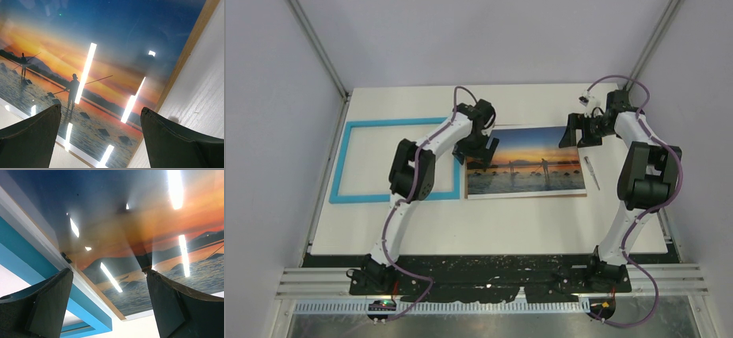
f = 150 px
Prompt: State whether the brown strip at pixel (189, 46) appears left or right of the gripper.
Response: right

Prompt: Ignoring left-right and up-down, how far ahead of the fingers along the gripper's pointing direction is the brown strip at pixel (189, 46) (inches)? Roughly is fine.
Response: 2 inches

